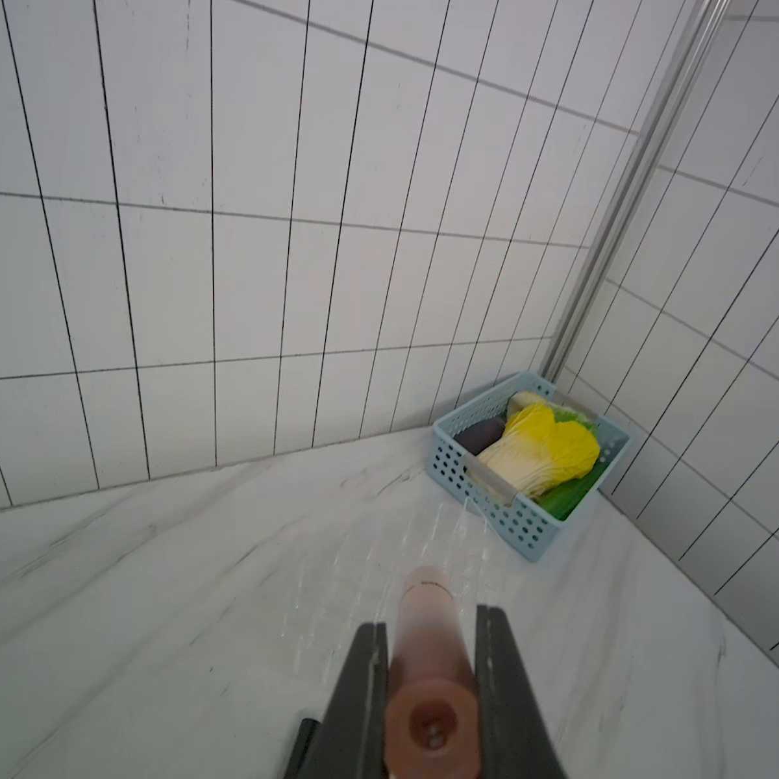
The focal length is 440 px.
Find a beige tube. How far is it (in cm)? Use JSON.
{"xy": [430, 709], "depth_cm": 6.9}
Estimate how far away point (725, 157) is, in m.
0.579
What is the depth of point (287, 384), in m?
0.577
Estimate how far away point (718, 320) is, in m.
0.604
